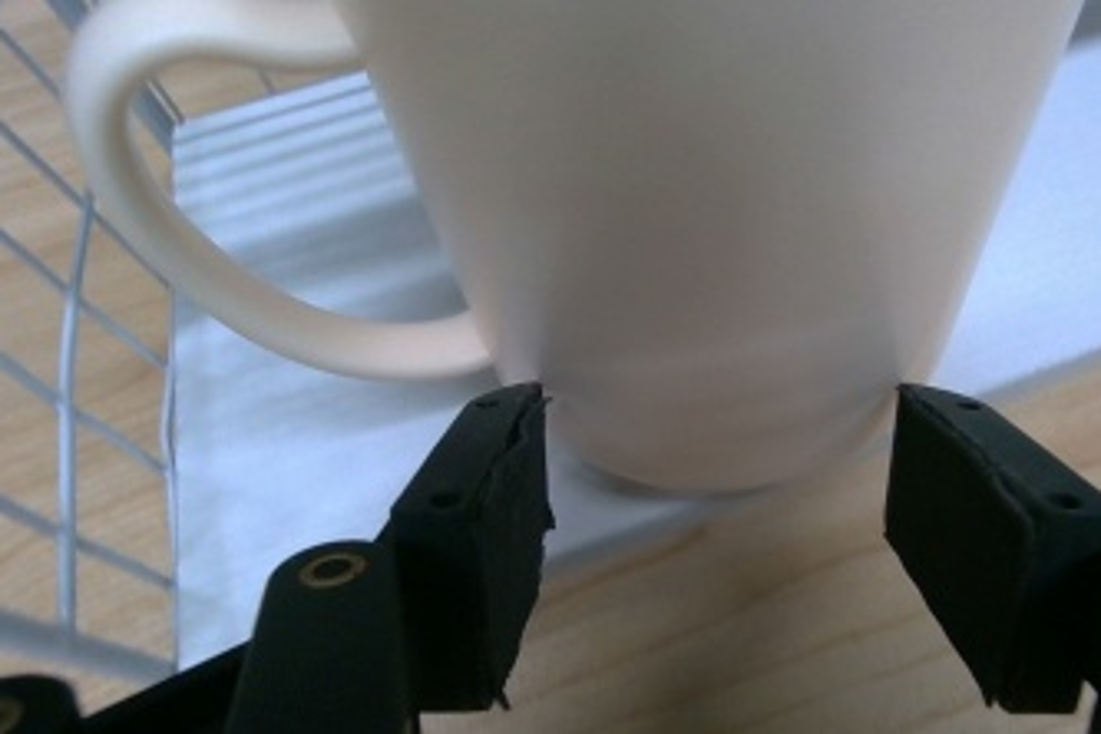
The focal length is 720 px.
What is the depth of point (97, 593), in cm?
13.9
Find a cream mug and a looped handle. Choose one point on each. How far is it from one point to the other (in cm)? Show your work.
Cream mug: pixel (712, 170), depth ≈ 7.8 cm
Looped handle: pixel (143, 34), depth ≈ 7.6 cm
Difference in the image plane ≈ 6.3 cm
Depth difference = 7.8 - 7.6 = 0.2 cm
Straight-line distance = √(difference in the image plane² + depth difference²) = √(6.3² + 0.2²) = 6.3 cm
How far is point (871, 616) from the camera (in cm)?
12.7
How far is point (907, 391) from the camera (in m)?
0.094
